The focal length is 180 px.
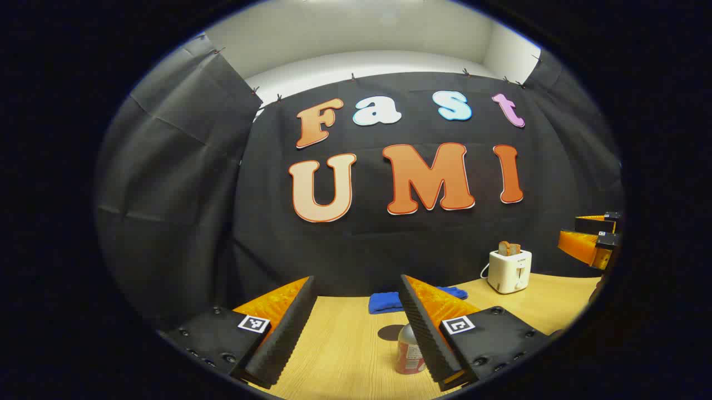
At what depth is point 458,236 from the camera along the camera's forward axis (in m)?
0.608

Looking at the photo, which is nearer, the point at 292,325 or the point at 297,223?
the point at 292,325

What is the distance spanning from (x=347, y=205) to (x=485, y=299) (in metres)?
0.678

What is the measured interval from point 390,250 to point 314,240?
11.96 inches

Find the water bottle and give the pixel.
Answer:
(410,350)

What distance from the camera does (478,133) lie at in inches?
24.79

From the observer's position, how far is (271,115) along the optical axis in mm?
888

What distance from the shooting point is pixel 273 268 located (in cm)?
71.0

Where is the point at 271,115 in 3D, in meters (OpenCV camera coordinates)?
(-0.512, -0.612, 0.890)

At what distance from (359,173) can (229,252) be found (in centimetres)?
77.1

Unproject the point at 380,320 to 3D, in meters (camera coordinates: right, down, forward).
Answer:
(0.082, 0.433, 0.453)

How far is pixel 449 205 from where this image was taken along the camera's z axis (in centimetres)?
61.2

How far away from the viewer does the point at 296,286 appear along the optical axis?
121mm

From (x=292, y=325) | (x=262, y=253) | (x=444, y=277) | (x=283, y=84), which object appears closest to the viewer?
(x=292, y=325)

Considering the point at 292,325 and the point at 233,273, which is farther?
the point at 233,273

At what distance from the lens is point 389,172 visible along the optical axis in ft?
2.215

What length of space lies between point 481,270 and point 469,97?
100.3 cm

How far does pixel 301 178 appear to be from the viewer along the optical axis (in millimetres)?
746
